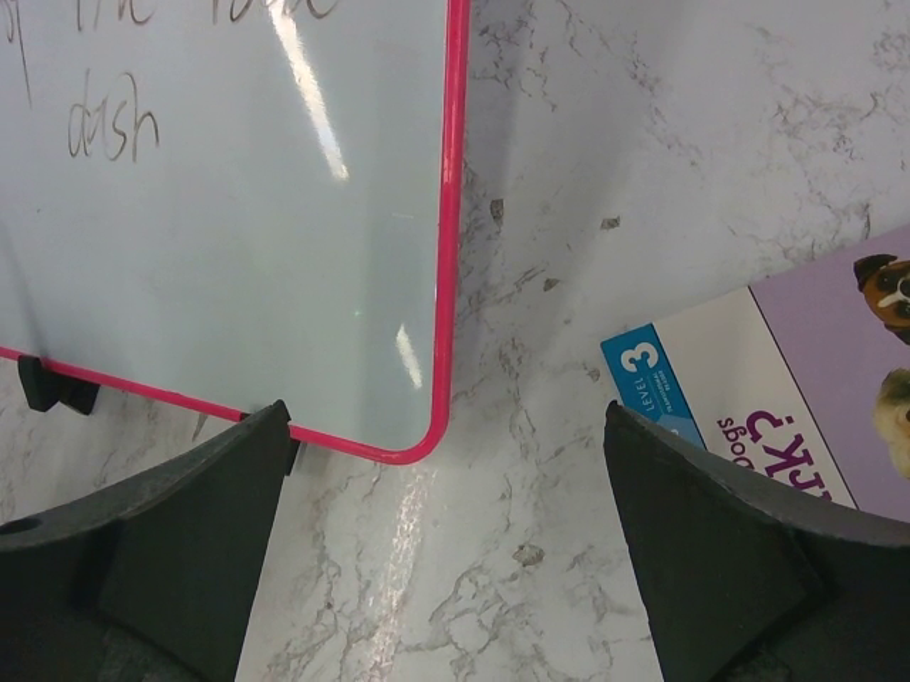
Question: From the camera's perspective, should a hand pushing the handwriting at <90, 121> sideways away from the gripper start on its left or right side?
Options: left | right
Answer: right

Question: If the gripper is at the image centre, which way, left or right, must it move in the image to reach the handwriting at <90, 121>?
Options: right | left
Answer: left

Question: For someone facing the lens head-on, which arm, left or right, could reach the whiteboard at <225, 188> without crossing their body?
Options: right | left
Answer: right

